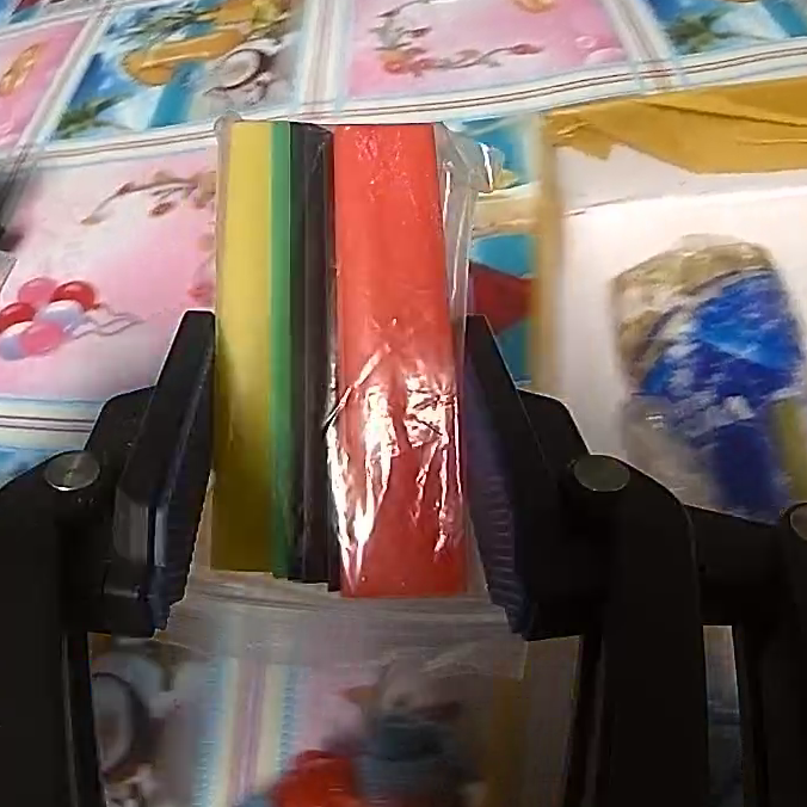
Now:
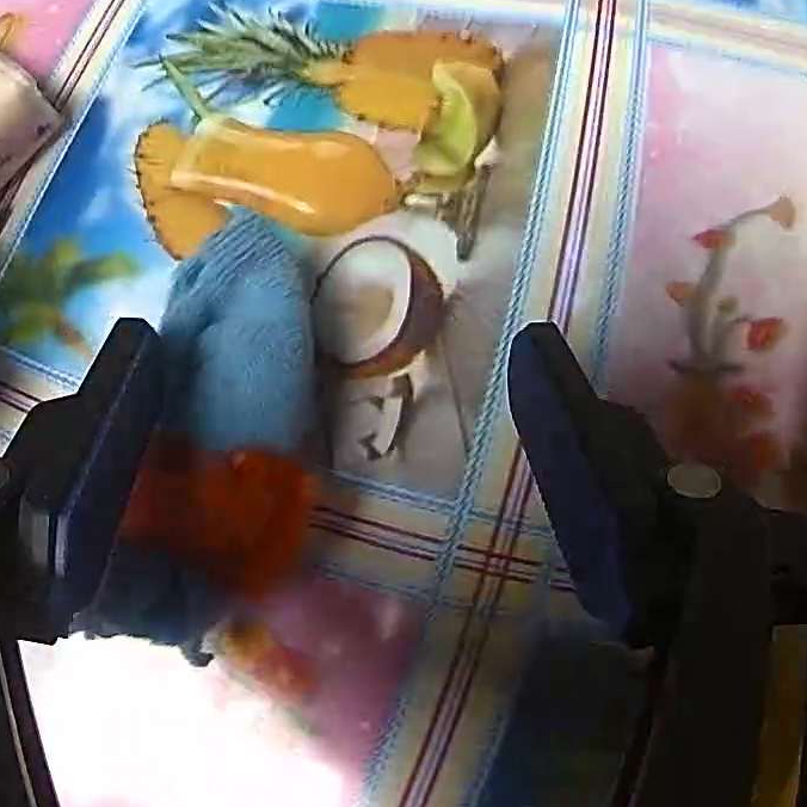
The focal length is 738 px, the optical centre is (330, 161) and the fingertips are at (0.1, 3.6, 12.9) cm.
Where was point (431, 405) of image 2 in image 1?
[157, 804]
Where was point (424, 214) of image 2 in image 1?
[133, 652]
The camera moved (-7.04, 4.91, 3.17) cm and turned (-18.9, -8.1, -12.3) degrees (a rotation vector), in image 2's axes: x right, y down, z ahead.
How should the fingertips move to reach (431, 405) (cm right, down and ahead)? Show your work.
Same point in image 1: (157, 804)
Lens distortion: too large to triangulate
Depth by eye ≈ 14.6 cm
Right of the camera ≈ 2.1 cm
Down from the camera ≈ 5.1 cm
From the fingertips = (right, down, depth) - fingertips = (2.1, 5.1, 14.6) - (0.1, 3.6, 12.9) = (2.0, 1.5, 1.7) cm
Between the fingers? maybe
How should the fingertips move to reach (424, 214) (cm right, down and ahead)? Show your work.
Same point in image 1: (133, 652)
Lens distortion: too large to triangulate
Depth by eye ≈ 17.0 cm
Right of the camera = (x - centre x) × depth / focal length = (424 - 330) × 17.0 / 738 = 2.2 cm
Down from the camera = (y - centre y) × depth / focal length = (214 - 161) × 17.0 / 738 = 1.2 cm
From the fingertips = (right, down, depth) - fingertips = (2.2, 1.2, 17.0) - (0.1, 3.6, 12.9) = (2.1, -2.4, 4.1) cm
Between the fingers? no
